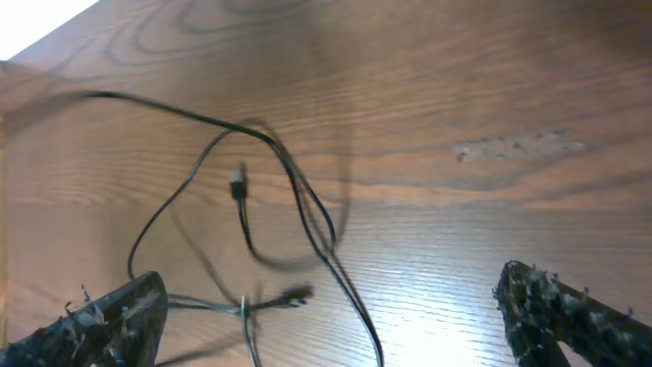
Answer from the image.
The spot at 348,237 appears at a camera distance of 313 millimeters.
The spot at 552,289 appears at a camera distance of 76 millimeters.
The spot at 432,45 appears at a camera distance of 271 millimeters.
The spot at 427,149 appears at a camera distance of 273 millimeters.
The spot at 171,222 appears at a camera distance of 458 millimeters.
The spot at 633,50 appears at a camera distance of 206 millimeters.
